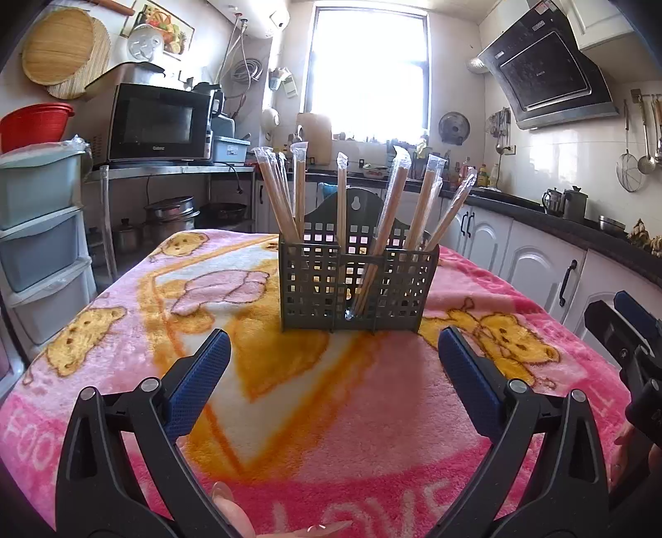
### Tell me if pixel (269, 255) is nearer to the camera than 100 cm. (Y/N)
Y

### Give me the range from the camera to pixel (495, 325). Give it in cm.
Close to 32.0 cm.

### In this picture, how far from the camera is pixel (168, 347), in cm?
22.9 cm.

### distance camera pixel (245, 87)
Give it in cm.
153.8 cm or so.

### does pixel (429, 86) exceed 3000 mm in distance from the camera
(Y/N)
N

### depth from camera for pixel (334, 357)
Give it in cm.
Maybe 25.4 cm.

